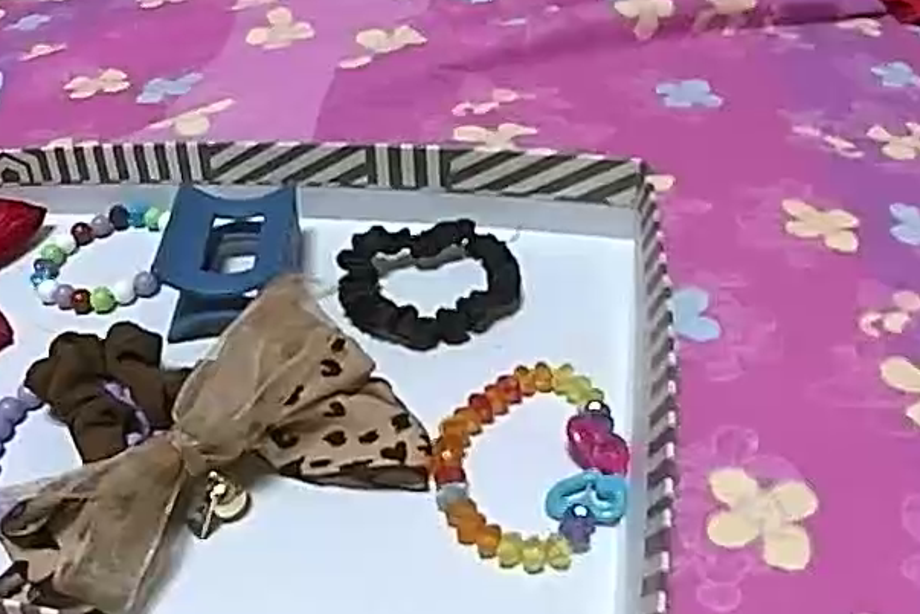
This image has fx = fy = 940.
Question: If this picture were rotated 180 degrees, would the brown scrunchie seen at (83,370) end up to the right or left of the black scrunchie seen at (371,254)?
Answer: right

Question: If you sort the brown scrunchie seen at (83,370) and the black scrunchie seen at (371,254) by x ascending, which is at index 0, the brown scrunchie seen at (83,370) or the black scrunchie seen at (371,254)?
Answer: the brown scrunchie

